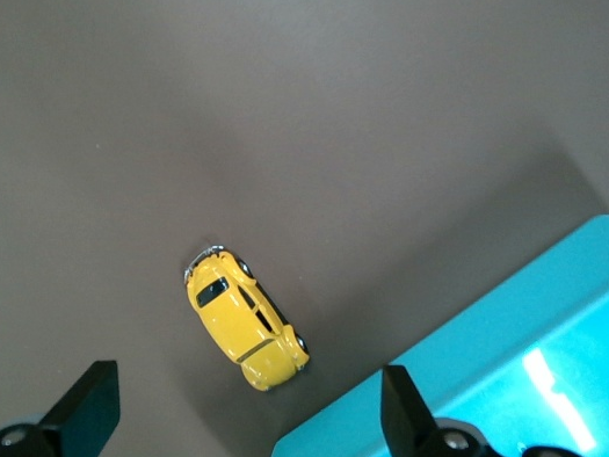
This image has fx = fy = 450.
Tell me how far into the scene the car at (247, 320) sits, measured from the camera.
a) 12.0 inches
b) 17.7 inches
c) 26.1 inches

a)

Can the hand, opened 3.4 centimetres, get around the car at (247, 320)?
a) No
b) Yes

a)

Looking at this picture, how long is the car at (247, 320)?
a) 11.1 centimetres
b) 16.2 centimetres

a)

